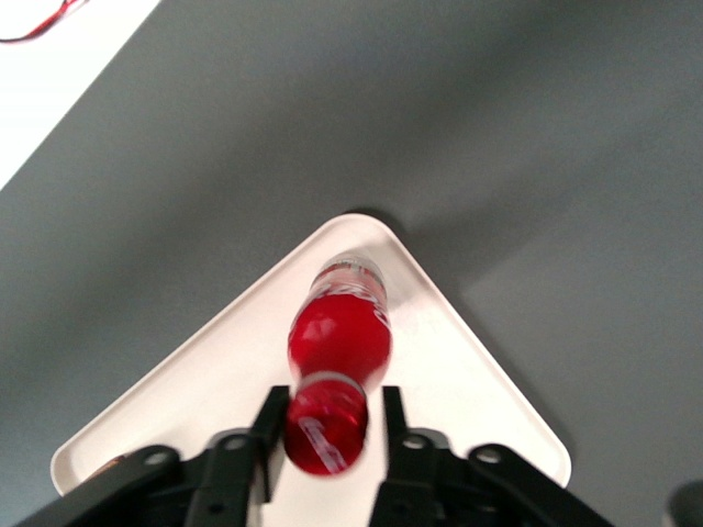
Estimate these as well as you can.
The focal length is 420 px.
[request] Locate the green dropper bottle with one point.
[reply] not in the image
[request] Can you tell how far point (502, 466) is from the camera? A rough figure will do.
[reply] 10 cm
